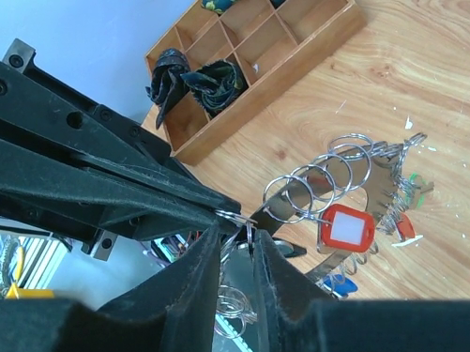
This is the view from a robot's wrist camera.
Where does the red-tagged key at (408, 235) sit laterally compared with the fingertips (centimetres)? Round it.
right: 18 centimetres
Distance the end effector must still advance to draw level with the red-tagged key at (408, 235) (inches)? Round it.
about 5 inches
